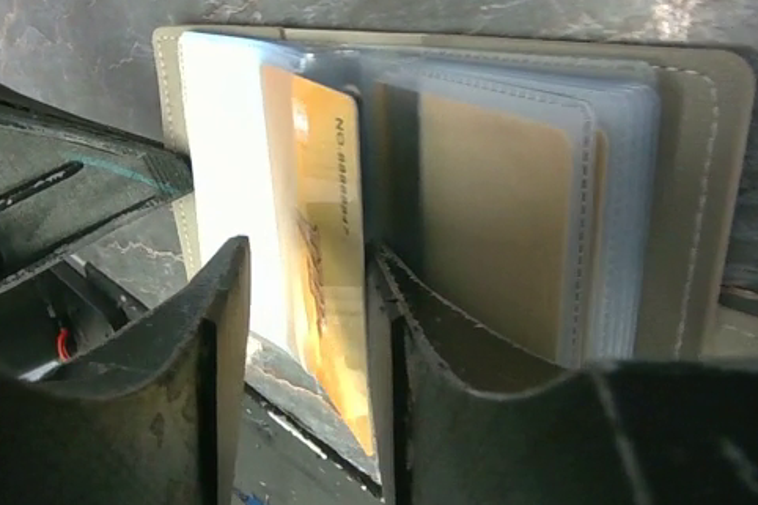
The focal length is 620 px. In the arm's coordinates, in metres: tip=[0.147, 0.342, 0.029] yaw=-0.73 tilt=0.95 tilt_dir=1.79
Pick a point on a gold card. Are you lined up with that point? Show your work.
Gold card: pixel (310, 117)
Spot straight below the gripper: (308, 252)
Gap right in the picture: about 0.003 m
Gap up in the picture: about 0.035 m
Picture right, in the arm's axes = (cos(yaw), sin(yaw)) = (cos(-0.73), sin(-0.73)) = (0.745, -0.667)
Picture up, in the arm's axes = (-sin(yaw), cos(yaw)) = (0.667, 0.745)
Move = gap right * picture right + gap up * picture up = 0.003 * (0.745, -0.667) + 0.035 * (0.667, 0.745) = (0.026, 0.024) m
New position = tip + move = (0.147, 0.342) + (0.026, 0.024) = (0.173, 0.366) m
Length of the move = sqrt(0.026^2 + 0.024^2) = 0.035 m
Lined up (within 0.02 m)? 0.035 >= 0.02, so no
